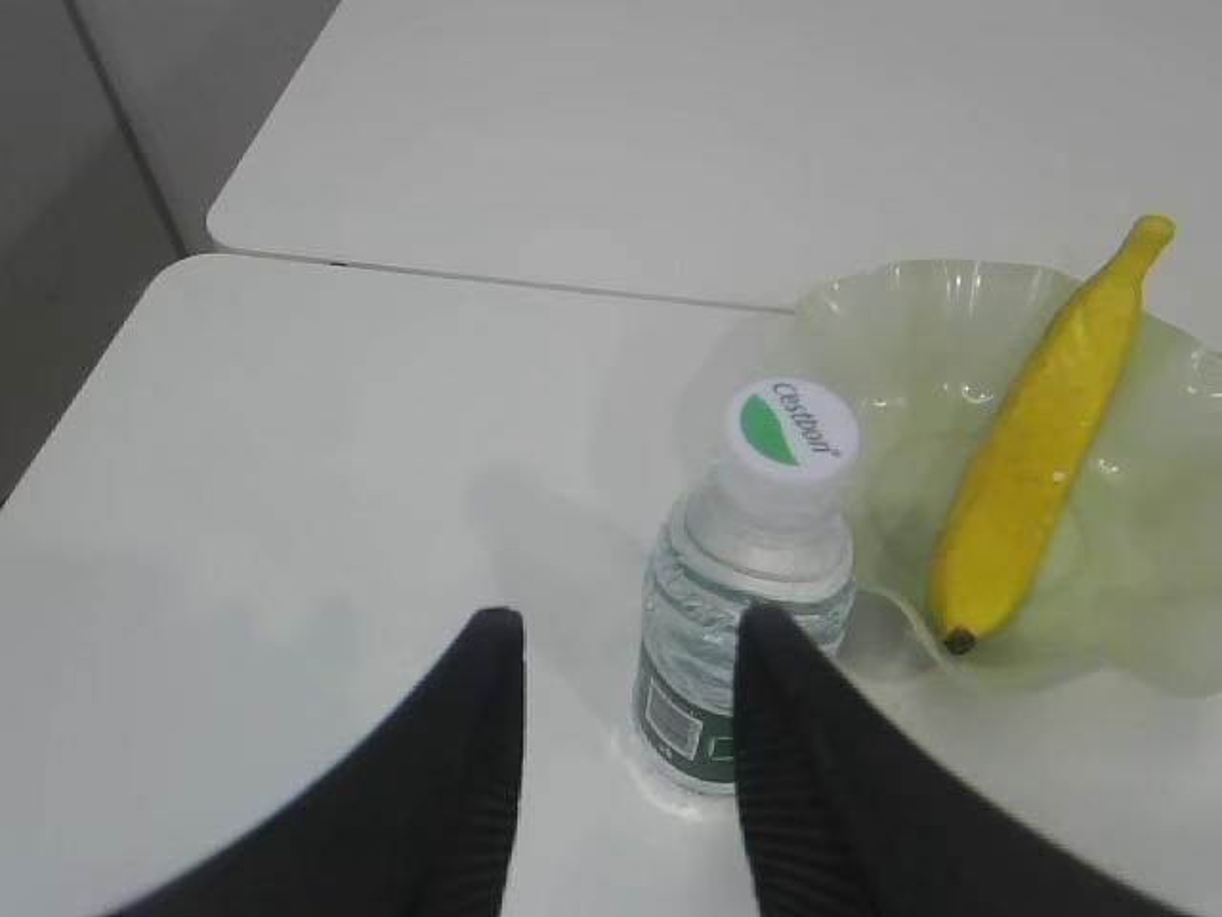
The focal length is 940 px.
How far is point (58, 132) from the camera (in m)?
1.091
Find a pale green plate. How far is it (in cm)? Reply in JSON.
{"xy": [923, 342], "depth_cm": 44.9}
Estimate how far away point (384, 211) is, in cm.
54.6
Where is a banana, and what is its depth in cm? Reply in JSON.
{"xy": [1020, 476], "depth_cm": 39.0}
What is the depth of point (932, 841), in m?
0.070
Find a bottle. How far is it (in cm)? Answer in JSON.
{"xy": [757, 533], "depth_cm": 23.0}
